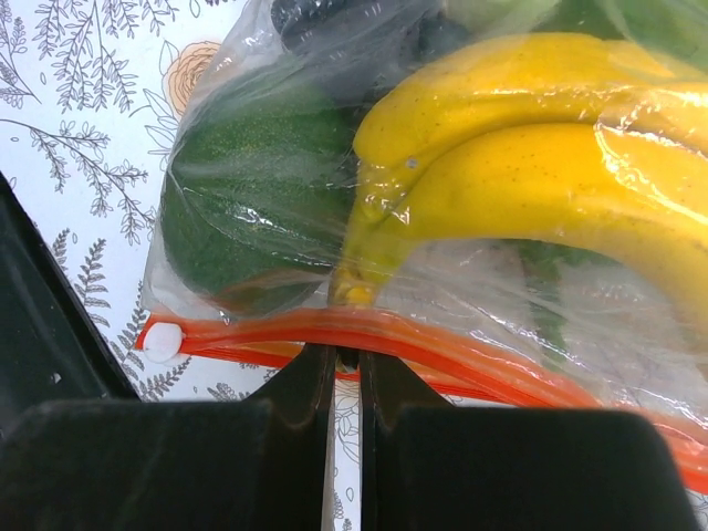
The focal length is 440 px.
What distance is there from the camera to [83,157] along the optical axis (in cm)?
21.3

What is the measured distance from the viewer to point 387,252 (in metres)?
0.115

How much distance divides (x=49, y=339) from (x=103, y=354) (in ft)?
0.100

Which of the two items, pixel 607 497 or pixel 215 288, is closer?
pixel 607 497

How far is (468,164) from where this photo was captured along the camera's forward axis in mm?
102

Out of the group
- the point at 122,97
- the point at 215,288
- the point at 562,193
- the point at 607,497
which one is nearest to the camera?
the point at 607,497

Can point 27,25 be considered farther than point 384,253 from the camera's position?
Yes

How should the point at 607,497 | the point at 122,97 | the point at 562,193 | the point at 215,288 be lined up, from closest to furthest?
the point at 607,497 < the point at 562,193 < the point at 215,288 < the point at 122,97

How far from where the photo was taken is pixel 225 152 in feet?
0.414

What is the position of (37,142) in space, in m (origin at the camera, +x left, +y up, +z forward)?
(0.159, 0.064, 0.215)

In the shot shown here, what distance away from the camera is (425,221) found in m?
0.110

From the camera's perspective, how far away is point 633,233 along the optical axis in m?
0.101

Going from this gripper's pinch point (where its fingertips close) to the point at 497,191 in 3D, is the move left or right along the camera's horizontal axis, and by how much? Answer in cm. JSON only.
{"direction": "right", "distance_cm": 3.4}

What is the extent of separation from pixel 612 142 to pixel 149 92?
199 millimetres

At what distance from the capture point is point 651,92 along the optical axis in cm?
9.9

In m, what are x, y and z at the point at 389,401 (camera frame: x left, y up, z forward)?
(-0.006, -0.023, 0.078)

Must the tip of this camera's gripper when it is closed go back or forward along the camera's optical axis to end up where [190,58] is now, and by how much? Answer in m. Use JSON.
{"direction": "forward", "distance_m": 0.055}

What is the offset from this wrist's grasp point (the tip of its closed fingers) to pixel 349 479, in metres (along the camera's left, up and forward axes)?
(0.001, -0.083, 0.062)

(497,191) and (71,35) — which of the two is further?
(71,35)

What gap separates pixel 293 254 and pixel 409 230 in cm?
3.2

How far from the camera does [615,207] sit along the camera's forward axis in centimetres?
9.9

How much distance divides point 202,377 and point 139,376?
33 millimetres

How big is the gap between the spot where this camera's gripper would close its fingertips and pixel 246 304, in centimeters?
3.9

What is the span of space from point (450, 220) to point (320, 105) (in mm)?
52

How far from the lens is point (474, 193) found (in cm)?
10.2

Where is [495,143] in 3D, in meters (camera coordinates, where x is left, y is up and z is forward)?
(-0.033, 0.030, 0.101)

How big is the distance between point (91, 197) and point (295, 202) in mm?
150
